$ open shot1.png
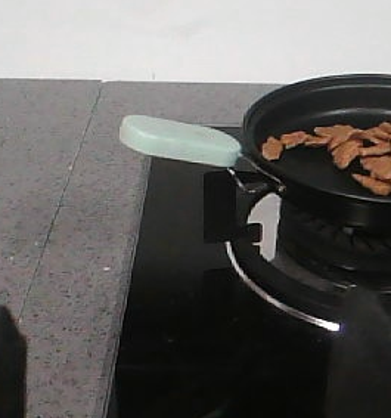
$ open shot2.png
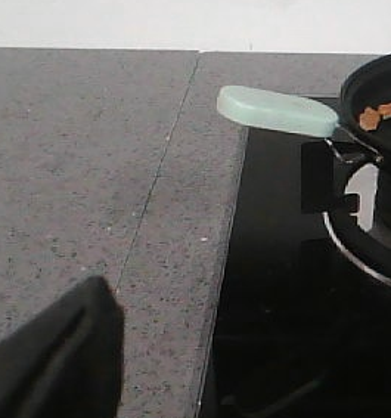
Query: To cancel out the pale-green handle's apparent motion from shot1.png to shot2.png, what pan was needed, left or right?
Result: Right
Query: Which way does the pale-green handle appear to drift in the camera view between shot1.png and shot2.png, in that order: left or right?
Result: Right
